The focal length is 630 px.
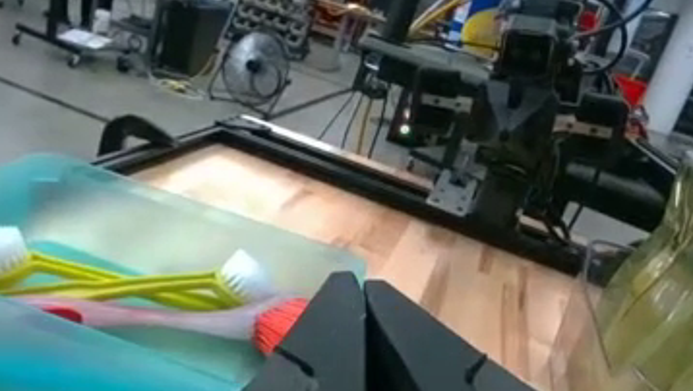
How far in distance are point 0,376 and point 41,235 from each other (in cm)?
15.4

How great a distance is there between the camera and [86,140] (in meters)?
2.44

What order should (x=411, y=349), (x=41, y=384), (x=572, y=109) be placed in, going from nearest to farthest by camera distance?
(x=411, y=349) < (x=41, y=384) < (x=572, y=109)

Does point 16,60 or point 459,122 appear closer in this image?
point 459,122

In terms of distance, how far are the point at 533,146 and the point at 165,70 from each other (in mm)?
3232

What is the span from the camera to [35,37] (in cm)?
337.9

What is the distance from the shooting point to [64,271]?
361 millimetres

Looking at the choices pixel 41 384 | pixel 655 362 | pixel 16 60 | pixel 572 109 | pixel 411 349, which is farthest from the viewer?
pixel 16 60

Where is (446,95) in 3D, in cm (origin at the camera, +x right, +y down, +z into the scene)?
(10.1, -10.2, 64.9)

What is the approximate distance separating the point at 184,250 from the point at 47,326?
0.16m

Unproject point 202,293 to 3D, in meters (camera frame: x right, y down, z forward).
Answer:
(-0.090, 0.061, 0.386)

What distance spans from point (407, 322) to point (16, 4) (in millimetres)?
4483

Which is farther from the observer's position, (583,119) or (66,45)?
(66,45)

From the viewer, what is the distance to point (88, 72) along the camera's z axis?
3.10 metres

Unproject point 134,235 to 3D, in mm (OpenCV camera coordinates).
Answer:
(-146, 27, 423)

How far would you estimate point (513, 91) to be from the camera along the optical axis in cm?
57.4

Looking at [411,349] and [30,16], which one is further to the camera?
[30,16]

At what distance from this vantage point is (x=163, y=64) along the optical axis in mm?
3632

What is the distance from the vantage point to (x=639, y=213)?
28.83 inches

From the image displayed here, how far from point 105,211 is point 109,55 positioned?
130.07 inches

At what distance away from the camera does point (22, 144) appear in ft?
7.45

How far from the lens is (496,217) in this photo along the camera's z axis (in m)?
0.67

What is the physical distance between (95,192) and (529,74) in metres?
0.37
